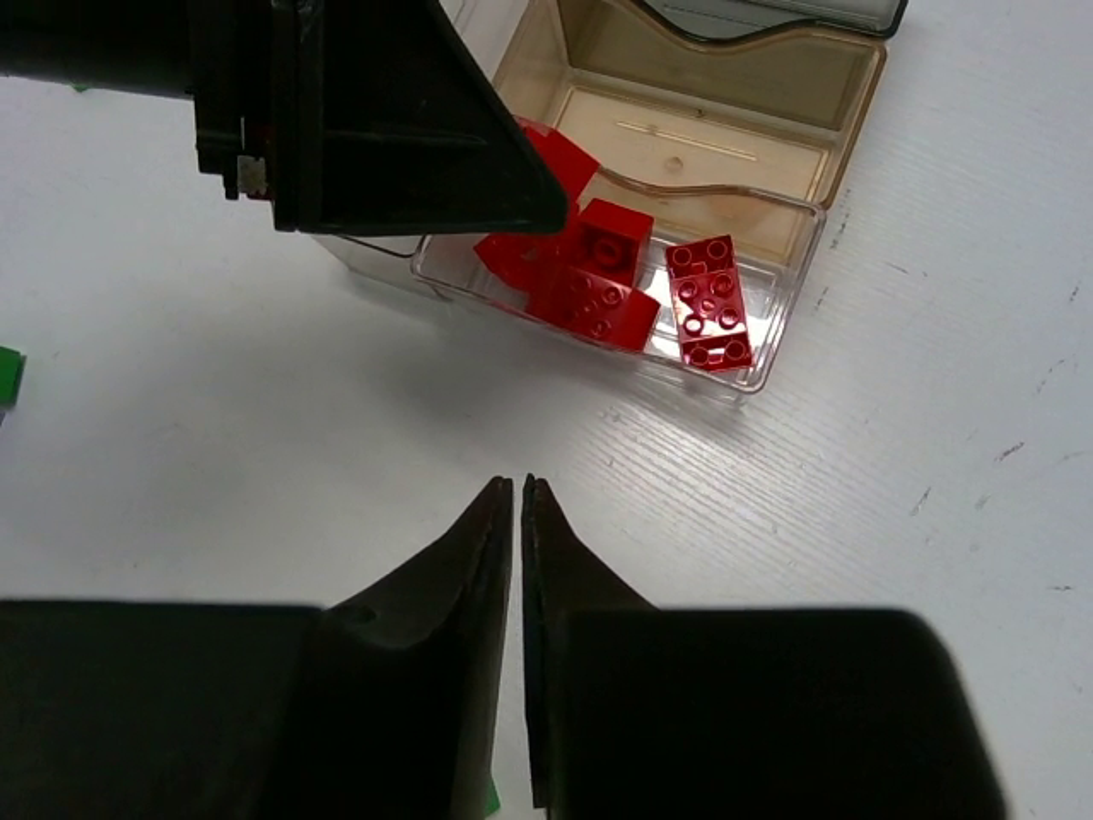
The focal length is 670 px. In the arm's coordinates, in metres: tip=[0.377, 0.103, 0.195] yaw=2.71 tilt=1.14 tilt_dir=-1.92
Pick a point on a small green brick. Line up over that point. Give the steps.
Small green brick: pixel (12, 359)
Spot straight below the gripper: (601, 544)
Error right in the image ≈ -0.350 m
Error up in the image ≈ 0.110 m
Image right, in the arm's axes = (cos(yaw), sin(yaw)) = (cos(2.71), sin(2.71)) = (-0.908, 0.418)
Image up, in the arm's axes = (-sin(yaw), cos(yaw)) = (-0.418, -0.908)
Move = error right × image right + error up × image up = -0.350 × (-0.908, 0.418) + 0.110 × (-0.418, -0.908) = (0.272, -0.246) m
Target = tip + move = (0.377, 0.103) + (0.272, -0.246) = (0.649, -0.143) m
Distance to move = √(0.272² + (-0.246)²) = 0.367 m
Lined up before moving (within 0.02 m)? 0.367 ≥ 0.02, so no
